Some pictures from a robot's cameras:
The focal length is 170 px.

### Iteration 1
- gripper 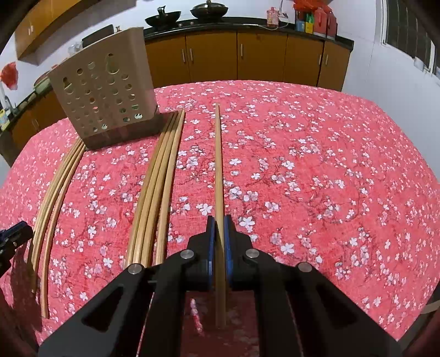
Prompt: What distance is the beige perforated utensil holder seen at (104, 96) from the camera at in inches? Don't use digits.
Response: Six inches.

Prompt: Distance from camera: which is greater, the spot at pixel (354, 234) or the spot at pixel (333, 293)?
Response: The spot at pixel (354, 234).

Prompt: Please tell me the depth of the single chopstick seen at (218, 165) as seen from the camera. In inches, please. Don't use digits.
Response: Seven inches.


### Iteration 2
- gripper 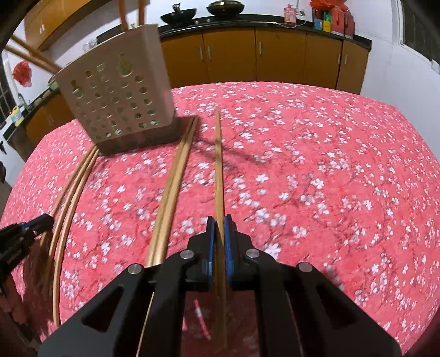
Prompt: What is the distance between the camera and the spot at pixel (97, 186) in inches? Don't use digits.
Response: Seven inches.

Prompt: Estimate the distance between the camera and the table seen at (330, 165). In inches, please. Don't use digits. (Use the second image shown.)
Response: Six inches.

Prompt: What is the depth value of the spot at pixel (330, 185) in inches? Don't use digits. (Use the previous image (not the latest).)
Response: Six inches.

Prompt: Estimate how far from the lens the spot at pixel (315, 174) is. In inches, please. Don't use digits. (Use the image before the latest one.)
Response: Six inches.

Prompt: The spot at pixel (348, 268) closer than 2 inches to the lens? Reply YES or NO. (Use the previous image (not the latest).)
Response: NO.

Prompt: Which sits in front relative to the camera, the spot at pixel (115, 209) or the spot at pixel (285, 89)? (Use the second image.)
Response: The spot at pixel (115, 209).

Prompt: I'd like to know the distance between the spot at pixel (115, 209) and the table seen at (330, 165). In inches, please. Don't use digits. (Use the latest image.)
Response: Nine inches.

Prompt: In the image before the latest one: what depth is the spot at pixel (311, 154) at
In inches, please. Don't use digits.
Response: Seven inches.

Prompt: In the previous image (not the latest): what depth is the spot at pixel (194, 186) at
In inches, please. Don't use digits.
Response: Six inches.

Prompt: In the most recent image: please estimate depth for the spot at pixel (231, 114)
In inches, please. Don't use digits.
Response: Nine inches.

